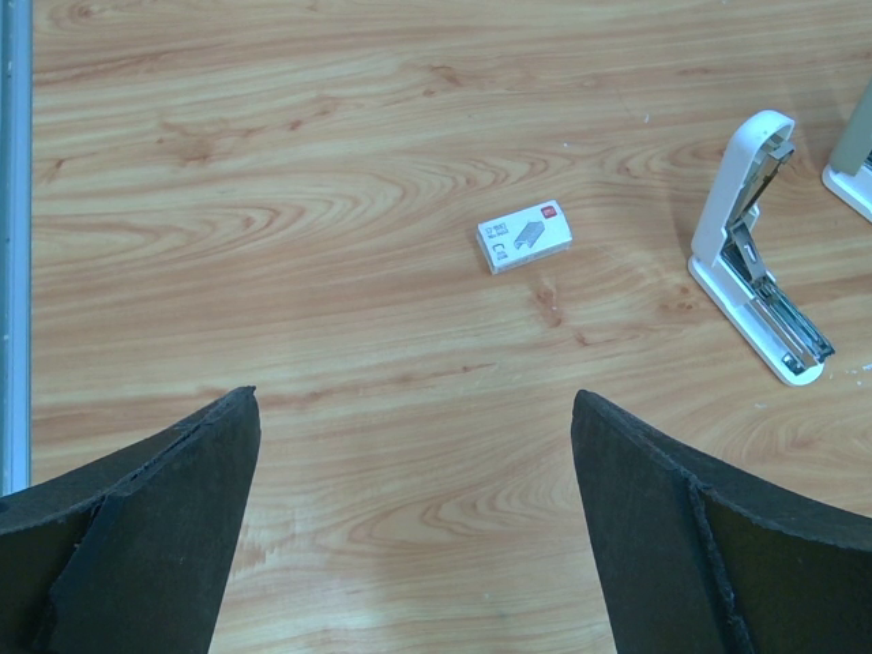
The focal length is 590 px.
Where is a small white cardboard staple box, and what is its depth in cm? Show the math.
Pixel: (526, 235)
Opposite edges: (483, 250), (566, 221)
Apparent size = √((566 - 483)² + (250 - 221)²) = 88 px
Actual size ≈ 5.6 cm
Distance = focal length × actual size / apparent size = 590 × 5.6 / 88 = 37.5 cm
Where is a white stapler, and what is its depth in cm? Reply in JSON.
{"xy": [728, 269], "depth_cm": 35.9}
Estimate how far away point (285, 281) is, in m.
0.376
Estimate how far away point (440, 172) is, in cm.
39.9
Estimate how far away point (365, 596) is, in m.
0.329
